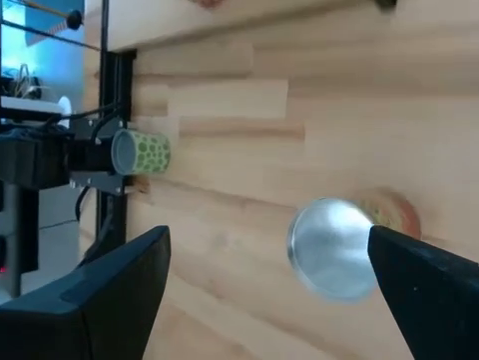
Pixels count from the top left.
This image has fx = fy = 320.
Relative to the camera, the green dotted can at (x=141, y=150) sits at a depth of 0.439 metres.
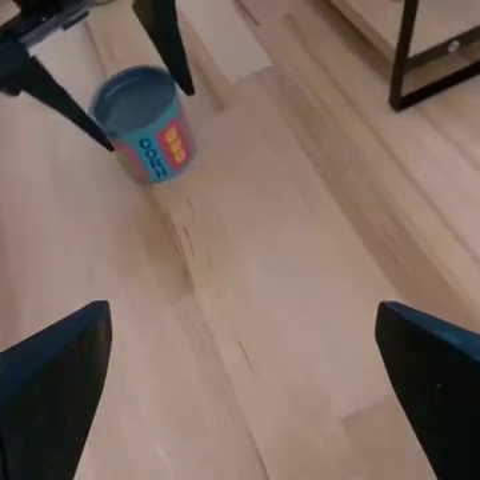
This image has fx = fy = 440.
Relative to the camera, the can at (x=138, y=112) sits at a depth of 0.297 metres.
